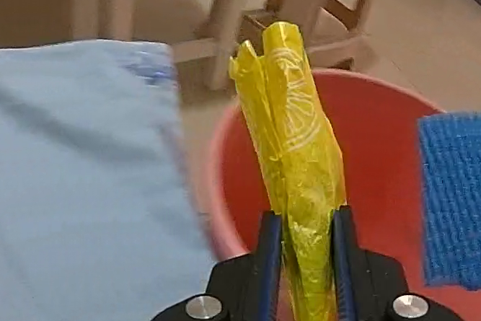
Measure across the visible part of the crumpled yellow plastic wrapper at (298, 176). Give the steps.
True size ≈ 2.5 cm
Opposite edges: (263, 186), (343, 165)
Apparent size = √((343 − 263)² + (186 − 165)²) = 83 px
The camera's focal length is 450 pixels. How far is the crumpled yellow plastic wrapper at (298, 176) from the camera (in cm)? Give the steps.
Distance = focal length × true size ÷ apparent size = 450 × 2.5 ÷ 83 = 13.6 cm
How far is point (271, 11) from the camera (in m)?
1.153
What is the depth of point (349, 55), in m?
1.207
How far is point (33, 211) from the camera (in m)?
0.211
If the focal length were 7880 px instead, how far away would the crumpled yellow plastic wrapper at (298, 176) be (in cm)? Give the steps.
Distance = focal length × true size ÷ apparent size = 7880 × 2.5 ÷ 83 = 237.3 cm
